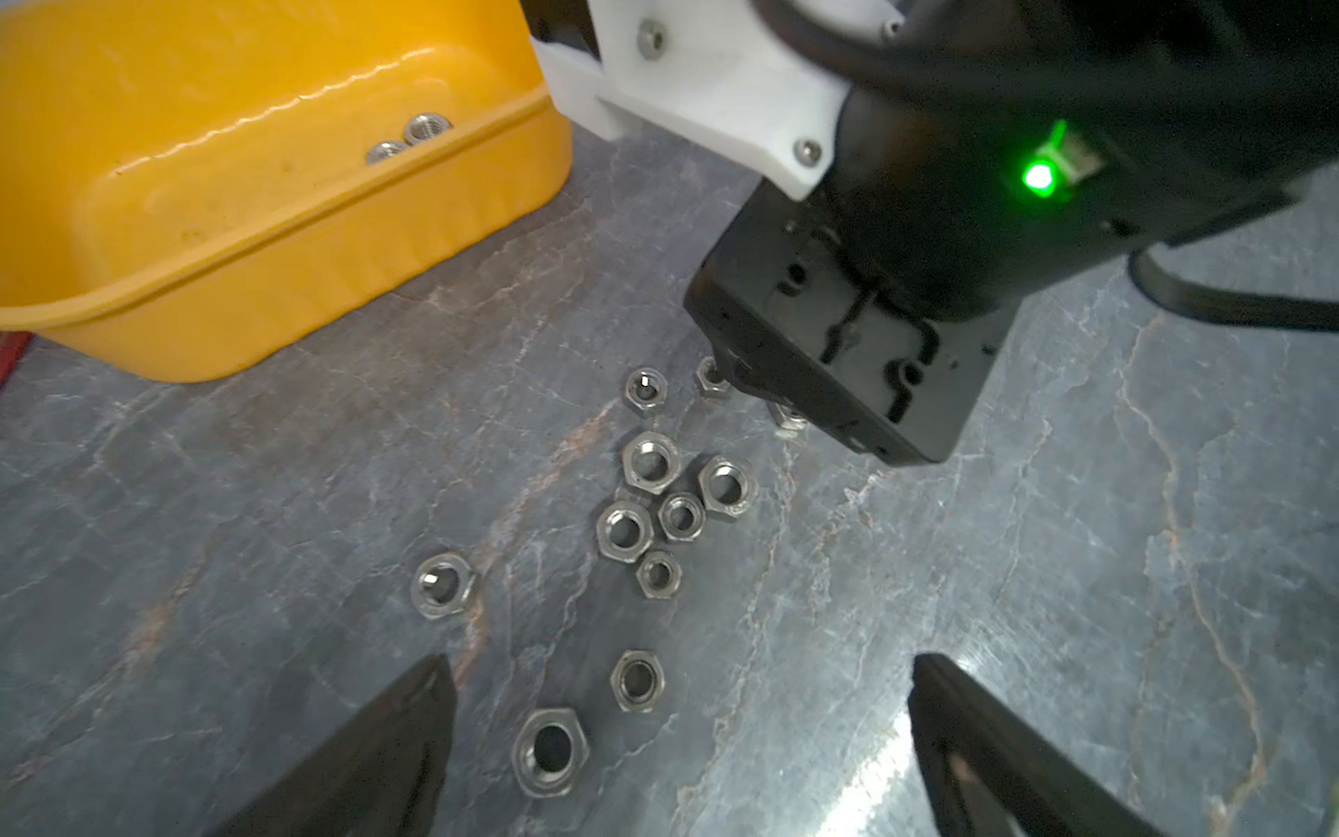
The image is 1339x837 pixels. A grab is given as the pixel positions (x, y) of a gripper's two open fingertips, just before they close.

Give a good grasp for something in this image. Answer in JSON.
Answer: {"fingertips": [[608, 437], [731, 564]]}

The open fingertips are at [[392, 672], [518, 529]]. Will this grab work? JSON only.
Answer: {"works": true}

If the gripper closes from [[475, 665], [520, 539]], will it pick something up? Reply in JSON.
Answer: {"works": false, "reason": "misses"}

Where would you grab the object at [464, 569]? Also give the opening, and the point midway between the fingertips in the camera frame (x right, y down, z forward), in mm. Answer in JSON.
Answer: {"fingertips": [[425, 652], [471, 527]], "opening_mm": 44, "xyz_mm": [-87, 63, 181]}

